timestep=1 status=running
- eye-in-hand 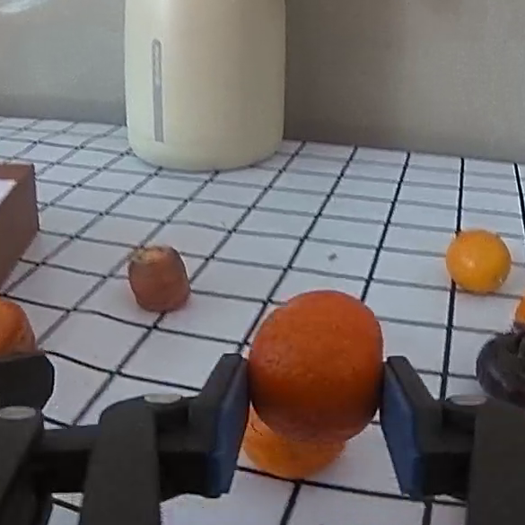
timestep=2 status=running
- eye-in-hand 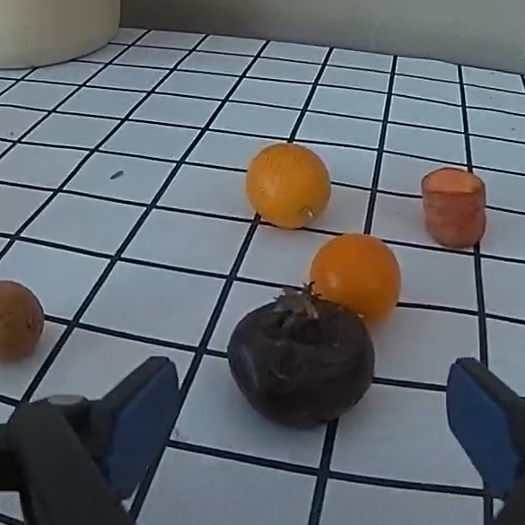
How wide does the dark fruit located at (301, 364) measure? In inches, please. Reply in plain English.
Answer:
Best guess: 1.7 inches.
